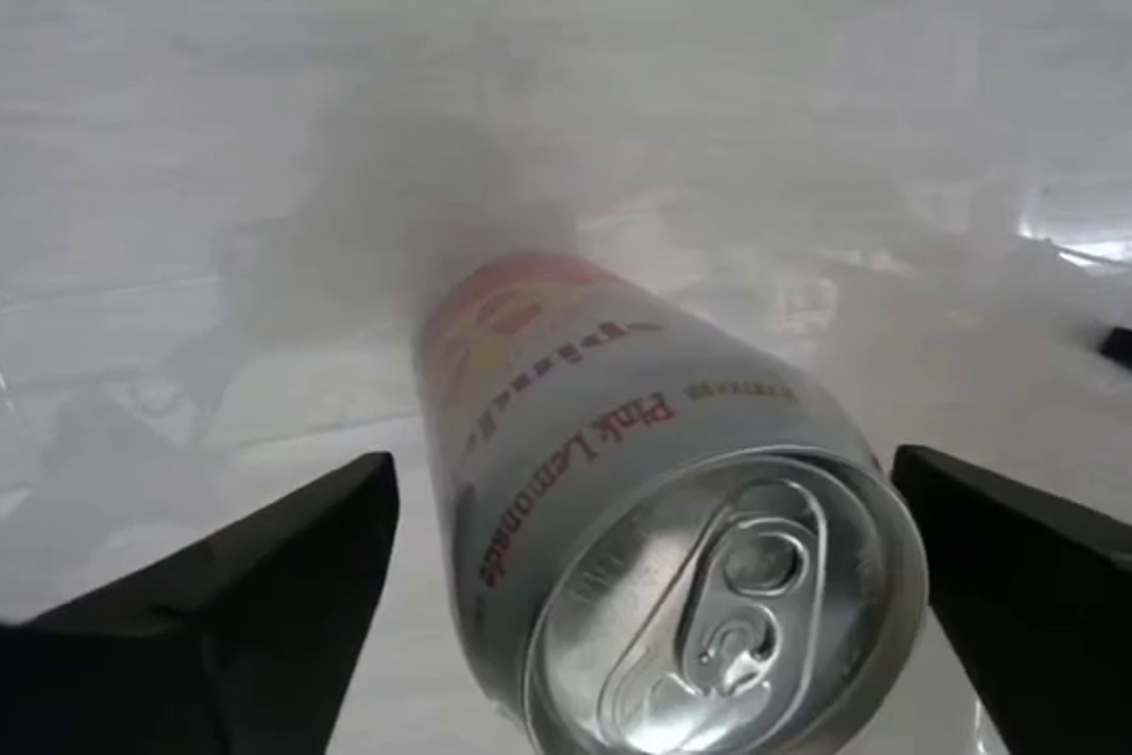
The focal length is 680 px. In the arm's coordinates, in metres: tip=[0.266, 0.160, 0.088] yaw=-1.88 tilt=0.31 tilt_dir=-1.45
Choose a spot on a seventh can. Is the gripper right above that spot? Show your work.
Seventh can: pixel (636, 556)
Where the gripper would land: (639, 493)
Offset right in the image: about -0.010 m
Offset up in the image: about 0.002 m
Image right, in the arm's axes = (cos(yaw), sin(yaw)) = (cos(-1.88), sin(-1.88)) = (-0.304, -0.953)
Image up, in the arm's axes = (-sin(yaw), cos(yaw)) = (0.953, -0.304)
Move = offset right * image right + offset up * image up = -0.010 * (-0.304, -0.953) + 0.002 * (0.953, -0.304) = (0.005, 0.009) m
Goal = tip + move = (0.266, 0.160) + (0.005, 0.009) = (0.271, 0.169) m
Distance to move = sqrt(0.005^2 + 0.009^2) = 0.010 m
Lined up (within 0.02 m)? 0.010 < 0.02, so yes
